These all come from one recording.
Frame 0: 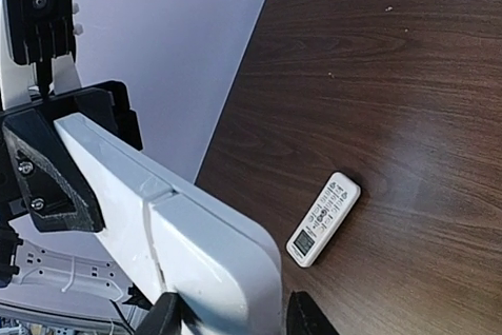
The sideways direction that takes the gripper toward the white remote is right.
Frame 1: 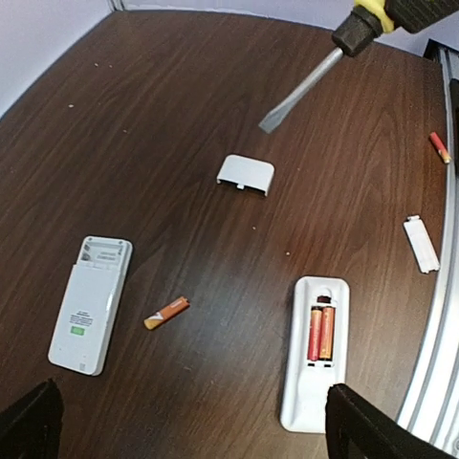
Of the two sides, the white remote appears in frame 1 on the left.
